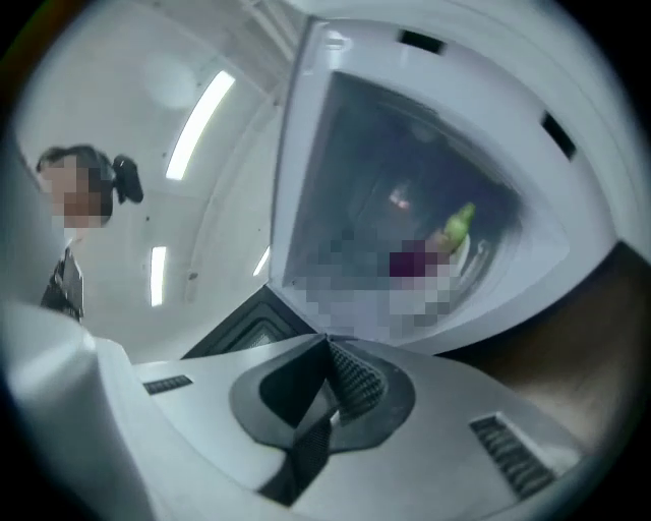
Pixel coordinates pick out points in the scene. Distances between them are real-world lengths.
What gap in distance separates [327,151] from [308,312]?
234 millimetres

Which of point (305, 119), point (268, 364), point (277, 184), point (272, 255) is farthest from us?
point (272, 255)

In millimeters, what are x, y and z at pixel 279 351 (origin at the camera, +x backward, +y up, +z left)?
(-73, -50, 26)

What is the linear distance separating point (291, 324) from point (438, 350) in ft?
0.696

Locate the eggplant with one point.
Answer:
(417, 259)

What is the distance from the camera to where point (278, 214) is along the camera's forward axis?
0.512 ft

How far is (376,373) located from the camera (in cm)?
6.0

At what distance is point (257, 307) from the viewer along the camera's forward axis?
0.779ft

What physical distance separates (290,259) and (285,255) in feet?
0.047

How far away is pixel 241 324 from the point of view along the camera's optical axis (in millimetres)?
219

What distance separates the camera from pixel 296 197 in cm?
13.2

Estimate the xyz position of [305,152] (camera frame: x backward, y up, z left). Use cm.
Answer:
(-10.1, 8.0, 1.6)

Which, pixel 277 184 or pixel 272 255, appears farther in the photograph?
pixel 272 255

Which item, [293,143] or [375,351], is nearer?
[375,351]

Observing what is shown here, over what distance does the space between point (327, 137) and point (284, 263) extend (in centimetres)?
15.6

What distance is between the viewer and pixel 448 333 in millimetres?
117

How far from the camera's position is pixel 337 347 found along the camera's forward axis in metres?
0.089

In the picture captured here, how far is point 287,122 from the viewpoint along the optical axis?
9.2cm
